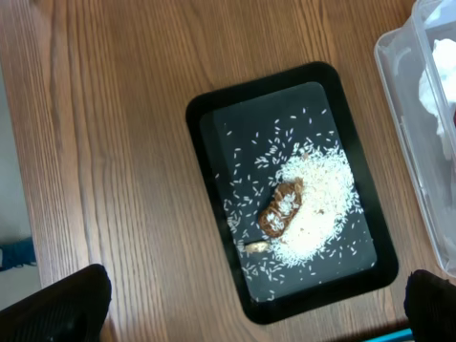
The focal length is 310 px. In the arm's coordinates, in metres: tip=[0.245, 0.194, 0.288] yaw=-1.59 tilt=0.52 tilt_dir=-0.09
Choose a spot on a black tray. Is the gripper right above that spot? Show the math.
Black tray: at (233, 113)
Where the gripper would land: (247, 215)
Gap right in the image ≈ -0.020 m
Gap up in the image ≈ 0.129 m
Image right, in the arm's axes = (cos(yaw), sin(yaw)) = (cos(-1.59), sin(-1.59)) = (-0.019, -1.000)
Image up, in the arm's axes = (-sin(yaw), cos(yaw)) = (1.000, -0.019)
Move = gap right × image right + gap up × image up = -0.020 × (-0.019, -1.000) + 0.129 × (1.000, -0.019) = (0.129, 0.018) m
Goal = tip + move = (0.245, 0.194) + (0.129, 0.018) = (0.374, 0.212) m
Distance to move = √(0.129² + 0.018²) = 0.130 m
Lined up (within 0.02 m)? 0.130 ≥ 0.02, so no
